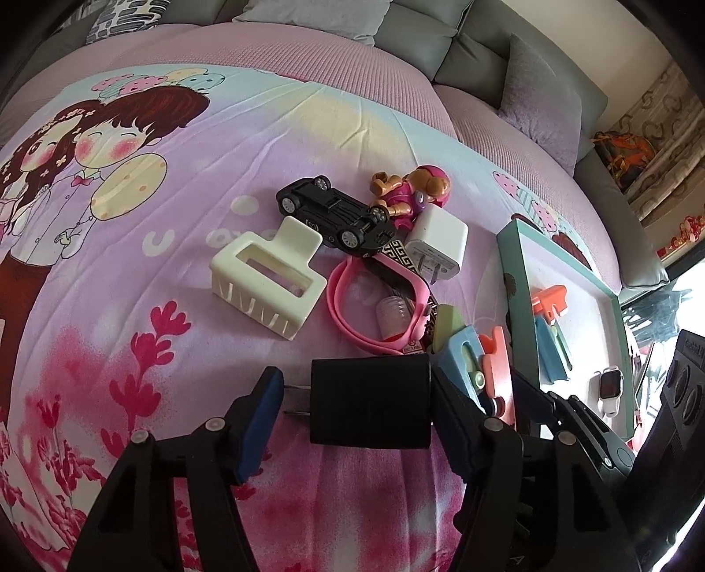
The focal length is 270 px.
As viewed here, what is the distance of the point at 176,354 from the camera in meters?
0.111

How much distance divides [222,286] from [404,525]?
0.159 m

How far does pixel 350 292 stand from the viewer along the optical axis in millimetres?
162

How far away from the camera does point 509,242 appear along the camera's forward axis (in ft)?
0.722

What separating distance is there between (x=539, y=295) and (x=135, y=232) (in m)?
0.320

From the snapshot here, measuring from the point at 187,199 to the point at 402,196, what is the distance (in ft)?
0.489

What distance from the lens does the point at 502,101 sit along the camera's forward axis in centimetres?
56.6

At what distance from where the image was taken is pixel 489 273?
0.216m

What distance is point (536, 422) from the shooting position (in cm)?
13.1

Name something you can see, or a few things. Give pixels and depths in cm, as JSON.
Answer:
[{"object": "black cube-shaped plug charger", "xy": [370, 402], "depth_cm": 10.5}]

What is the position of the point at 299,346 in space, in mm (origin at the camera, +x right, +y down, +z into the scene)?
(-27, 23, 137)

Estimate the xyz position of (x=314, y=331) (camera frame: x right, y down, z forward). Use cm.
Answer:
(-2.0, 1.5, 14.4)

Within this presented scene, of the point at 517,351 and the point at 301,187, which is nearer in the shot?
the point at 301,187

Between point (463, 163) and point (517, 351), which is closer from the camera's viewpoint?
point (517, 351)

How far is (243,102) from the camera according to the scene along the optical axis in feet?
0.653

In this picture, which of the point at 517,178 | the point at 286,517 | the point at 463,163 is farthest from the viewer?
the point at 517,178

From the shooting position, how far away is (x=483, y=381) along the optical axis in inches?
5.10

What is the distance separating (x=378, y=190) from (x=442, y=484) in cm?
19.4
